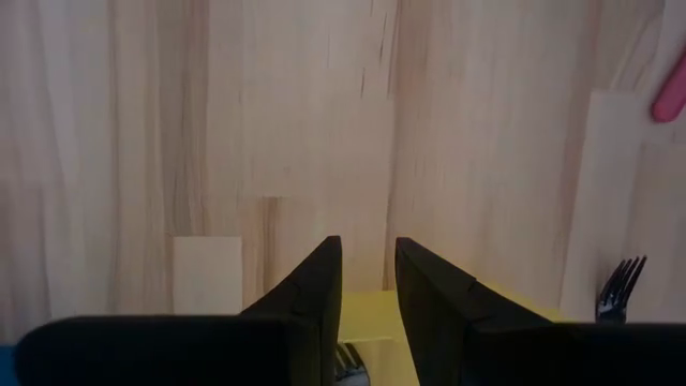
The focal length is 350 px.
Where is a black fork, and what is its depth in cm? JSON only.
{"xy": [613, 299], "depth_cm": 26.3}
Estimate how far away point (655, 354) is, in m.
0.04
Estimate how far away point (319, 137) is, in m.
0.22
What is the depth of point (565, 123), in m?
0.24
